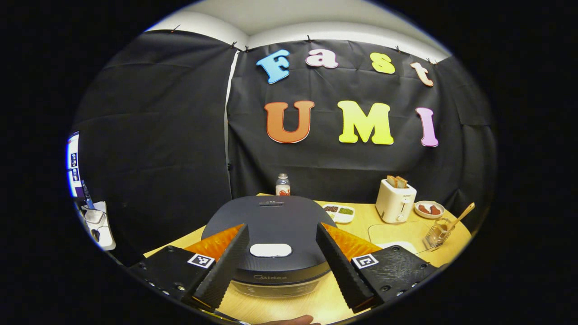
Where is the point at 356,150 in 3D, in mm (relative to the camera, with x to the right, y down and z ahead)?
(393, -86, 760)

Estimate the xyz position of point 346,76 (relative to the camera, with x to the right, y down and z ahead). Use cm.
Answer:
(37.1, -63.8, 71.4)

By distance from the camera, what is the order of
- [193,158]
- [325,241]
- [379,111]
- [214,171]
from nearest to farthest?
1. [325,241]
2. [379,111]
3. [193,158]
4. [214,171]

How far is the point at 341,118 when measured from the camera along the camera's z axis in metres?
0.764

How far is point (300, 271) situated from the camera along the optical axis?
0.407 feet

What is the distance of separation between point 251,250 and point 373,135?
33.50 inches

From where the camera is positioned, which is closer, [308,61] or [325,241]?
[325,241]

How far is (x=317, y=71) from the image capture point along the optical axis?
76.4 centimetres

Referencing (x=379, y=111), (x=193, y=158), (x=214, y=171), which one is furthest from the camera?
(x=214, y=171)

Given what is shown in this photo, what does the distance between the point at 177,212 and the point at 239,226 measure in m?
0.908

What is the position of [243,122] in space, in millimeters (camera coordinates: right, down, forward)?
(-304, -321, 898)

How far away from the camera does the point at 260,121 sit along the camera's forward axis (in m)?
0.878

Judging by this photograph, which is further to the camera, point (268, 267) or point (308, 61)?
point (308, 61)

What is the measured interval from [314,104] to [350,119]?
23.5 centimetres

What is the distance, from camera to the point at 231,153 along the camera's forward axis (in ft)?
3.149

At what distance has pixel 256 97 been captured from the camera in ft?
2.881

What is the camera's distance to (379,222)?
46.6 centimetres

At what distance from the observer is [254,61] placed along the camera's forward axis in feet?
2.801

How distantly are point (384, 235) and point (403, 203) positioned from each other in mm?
161

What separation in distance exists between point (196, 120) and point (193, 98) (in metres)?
0.181

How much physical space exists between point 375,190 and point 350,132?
423 millimetres

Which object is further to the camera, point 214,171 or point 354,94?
point 214,171

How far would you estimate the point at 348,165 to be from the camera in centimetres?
77.9
